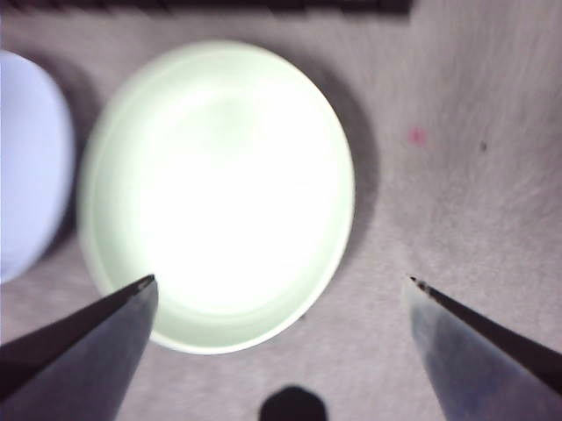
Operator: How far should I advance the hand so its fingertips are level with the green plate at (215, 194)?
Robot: Roughly 0.153 meters
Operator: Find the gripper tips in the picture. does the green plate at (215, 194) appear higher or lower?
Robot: Higher
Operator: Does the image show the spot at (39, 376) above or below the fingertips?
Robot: Below
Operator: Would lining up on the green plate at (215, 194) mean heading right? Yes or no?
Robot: No
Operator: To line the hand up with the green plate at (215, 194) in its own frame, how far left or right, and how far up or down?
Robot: Left: 0.052 meters, down: 0.020 meters
